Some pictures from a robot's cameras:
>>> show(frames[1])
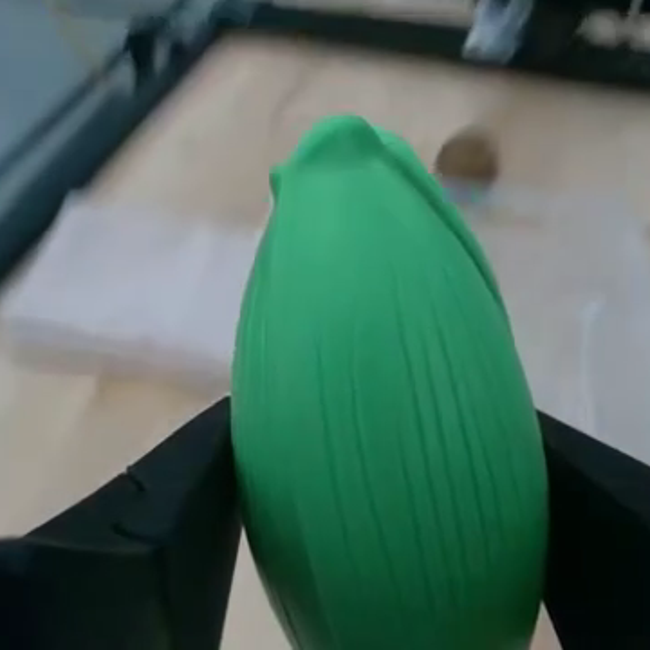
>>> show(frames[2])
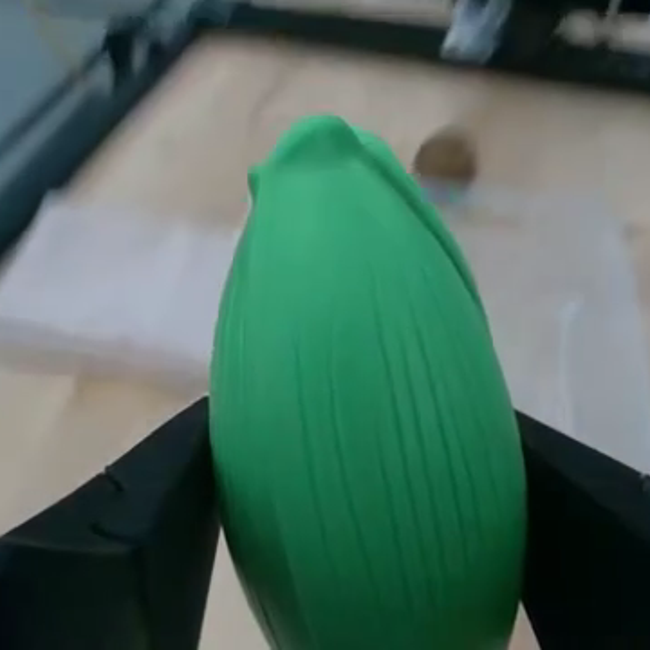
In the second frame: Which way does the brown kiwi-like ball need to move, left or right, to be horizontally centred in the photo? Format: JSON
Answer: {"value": "left"}
